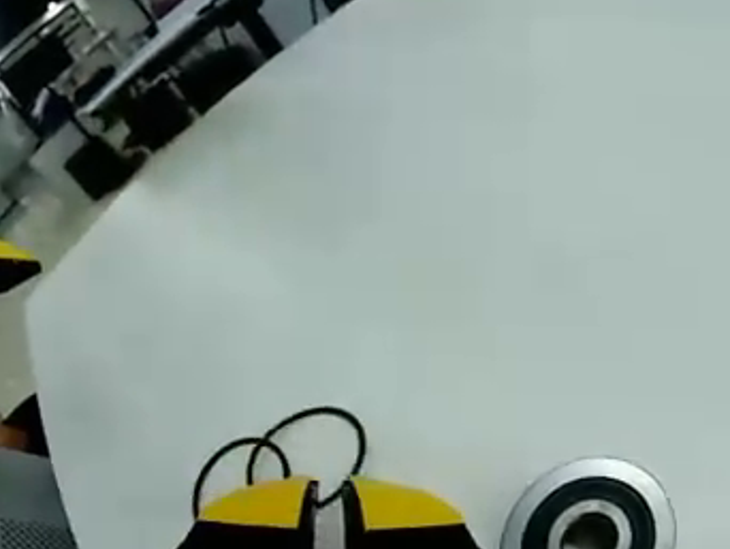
the metal wheel located at 588,535 camera distance - 80 mm
Euclidean the spot at pixel 718,223–the metal wheel located at 588,535 - 121 mm
camera-to-spot at pixel 186,240 distance - 296 mm
depth of the spot at pixel 58,347 - 287 mm
